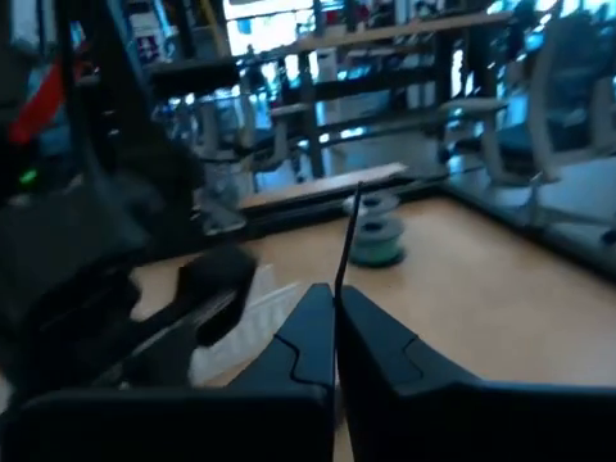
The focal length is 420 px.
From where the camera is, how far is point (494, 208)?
1.660 ft

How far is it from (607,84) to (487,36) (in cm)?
137.6

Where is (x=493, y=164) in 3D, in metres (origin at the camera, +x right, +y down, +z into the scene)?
(0.757, -0.271, 1.716)

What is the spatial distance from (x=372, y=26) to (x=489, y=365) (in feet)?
7.707

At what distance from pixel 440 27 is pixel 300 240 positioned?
236.7 cm

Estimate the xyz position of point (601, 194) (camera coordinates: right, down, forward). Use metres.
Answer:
(1.657, -0.207, 2.381)

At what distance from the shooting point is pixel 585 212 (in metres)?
2.187

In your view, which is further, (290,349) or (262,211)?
(262,211)

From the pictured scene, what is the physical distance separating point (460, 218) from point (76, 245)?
0.476 meters

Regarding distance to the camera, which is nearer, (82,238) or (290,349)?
(290,349)

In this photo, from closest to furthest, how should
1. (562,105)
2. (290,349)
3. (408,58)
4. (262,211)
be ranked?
1. (290,349)
2. (262,211)
3. (562,105)
4. (408,58)

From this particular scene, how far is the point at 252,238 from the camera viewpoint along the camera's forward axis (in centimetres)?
54.6

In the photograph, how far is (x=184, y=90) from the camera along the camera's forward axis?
87.5cm

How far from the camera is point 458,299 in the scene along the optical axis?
0.379 m

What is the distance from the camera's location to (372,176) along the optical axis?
2.304 feet

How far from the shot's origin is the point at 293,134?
2.615 meters

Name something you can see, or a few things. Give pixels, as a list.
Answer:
- thin dark strip (349, 231)

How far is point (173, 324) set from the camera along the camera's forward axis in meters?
0.194
